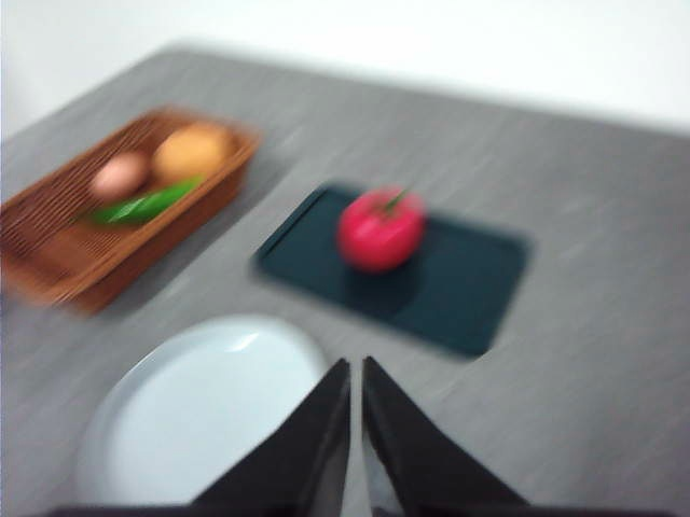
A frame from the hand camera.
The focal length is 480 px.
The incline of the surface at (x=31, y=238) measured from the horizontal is 74°.
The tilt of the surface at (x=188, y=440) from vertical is 89°.
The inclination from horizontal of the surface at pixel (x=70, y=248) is 0°.
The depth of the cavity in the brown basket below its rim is 61 mm.
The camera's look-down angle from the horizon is 46°.
